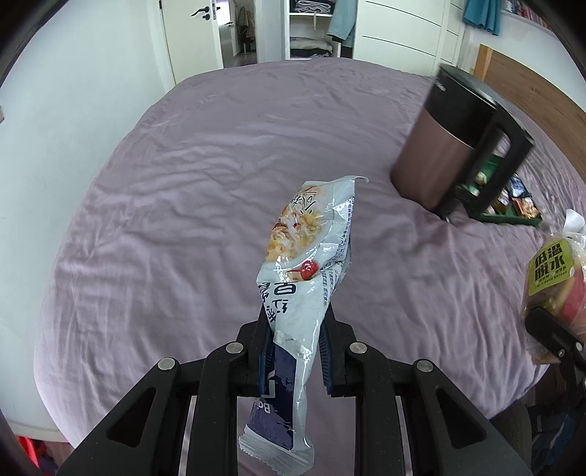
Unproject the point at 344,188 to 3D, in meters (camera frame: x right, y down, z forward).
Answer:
(0.022, -0.026, 0.094)

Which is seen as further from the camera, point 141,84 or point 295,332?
point 141,84

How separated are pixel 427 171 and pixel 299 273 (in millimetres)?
295

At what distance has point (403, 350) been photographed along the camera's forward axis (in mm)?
189

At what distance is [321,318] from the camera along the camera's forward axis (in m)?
0.09

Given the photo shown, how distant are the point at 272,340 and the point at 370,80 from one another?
92.0 cm

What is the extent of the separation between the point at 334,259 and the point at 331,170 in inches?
10.52

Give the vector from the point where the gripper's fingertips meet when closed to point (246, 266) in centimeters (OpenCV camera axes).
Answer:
(-5.3, -1.3, 11.6)

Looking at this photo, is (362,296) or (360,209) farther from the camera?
(360,209)

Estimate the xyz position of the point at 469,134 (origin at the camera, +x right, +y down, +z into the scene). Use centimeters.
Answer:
(22.1, -14.1, 19.1)

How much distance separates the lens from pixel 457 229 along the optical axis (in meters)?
0.28

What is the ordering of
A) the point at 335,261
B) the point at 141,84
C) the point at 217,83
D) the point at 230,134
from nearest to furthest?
the point at 335,261, the point at 230,134, the point at 217,83, the point at 141,84

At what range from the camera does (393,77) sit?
0.71m

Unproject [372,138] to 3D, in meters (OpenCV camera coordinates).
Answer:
(0.159, -0.219, 0.397)

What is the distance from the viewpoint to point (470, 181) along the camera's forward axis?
0.24 meters

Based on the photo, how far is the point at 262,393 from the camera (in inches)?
2.47

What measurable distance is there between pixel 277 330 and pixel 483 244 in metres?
0.36

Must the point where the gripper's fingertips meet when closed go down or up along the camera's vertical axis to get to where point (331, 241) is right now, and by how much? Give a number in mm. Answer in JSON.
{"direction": "up", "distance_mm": 37}

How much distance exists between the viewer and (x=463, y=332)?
19.5 cm

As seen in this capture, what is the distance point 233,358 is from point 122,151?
60.4 centimetres

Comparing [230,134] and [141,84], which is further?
[141,84]

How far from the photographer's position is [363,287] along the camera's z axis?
8.96 inches

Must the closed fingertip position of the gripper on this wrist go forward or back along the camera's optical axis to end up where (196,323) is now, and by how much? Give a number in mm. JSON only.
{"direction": "forward", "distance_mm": 74}

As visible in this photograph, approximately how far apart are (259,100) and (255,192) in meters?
0.36

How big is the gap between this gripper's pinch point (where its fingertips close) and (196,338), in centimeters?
12.9

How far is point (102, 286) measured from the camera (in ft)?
0.72

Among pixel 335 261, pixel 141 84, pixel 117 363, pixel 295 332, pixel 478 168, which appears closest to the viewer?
pixel 295 332
